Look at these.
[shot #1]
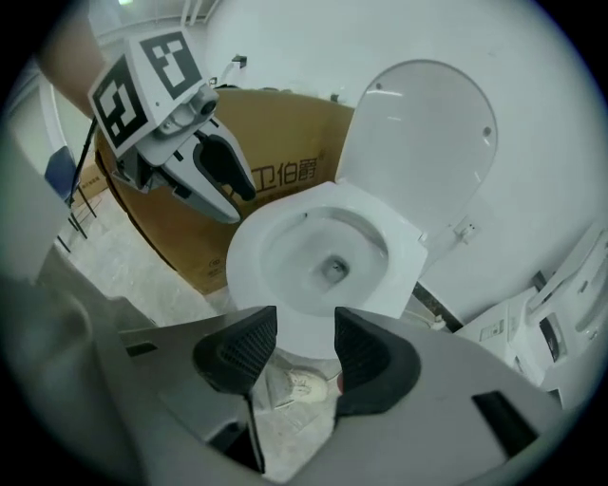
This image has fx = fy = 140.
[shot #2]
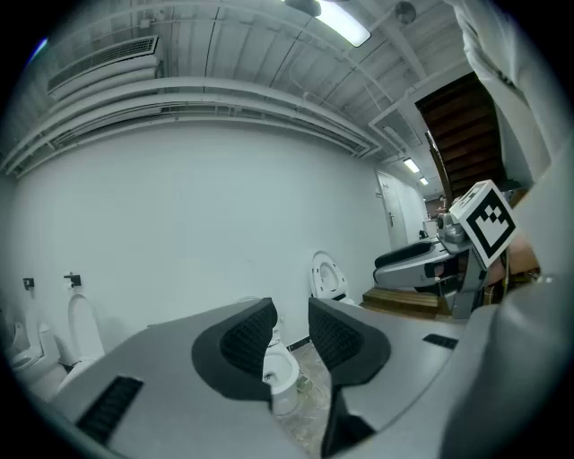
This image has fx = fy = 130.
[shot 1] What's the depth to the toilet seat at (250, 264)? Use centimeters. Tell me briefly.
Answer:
Looks like 24.1 cm.
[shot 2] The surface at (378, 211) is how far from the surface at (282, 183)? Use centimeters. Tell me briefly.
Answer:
I get 219.3 cm.
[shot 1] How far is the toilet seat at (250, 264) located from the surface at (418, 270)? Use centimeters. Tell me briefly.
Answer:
It's about 34.7 cm.
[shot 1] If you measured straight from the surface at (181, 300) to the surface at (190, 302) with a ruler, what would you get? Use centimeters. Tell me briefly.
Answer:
Straight line: 4.9 cm.
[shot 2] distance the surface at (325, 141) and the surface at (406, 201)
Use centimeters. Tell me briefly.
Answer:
About 390.4 cm apart.
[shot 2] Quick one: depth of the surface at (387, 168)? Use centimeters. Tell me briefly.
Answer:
It's 340.7 cm away.
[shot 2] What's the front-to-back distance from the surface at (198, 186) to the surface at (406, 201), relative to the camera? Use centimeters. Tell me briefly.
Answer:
Roughly 275.4 cm.
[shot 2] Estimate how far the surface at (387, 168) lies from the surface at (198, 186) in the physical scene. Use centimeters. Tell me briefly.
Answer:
I'd say 472.7 cm.
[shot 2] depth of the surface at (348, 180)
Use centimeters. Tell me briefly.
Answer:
It's about 214.4 cm away.
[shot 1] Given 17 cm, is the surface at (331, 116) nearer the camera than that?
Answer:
No.
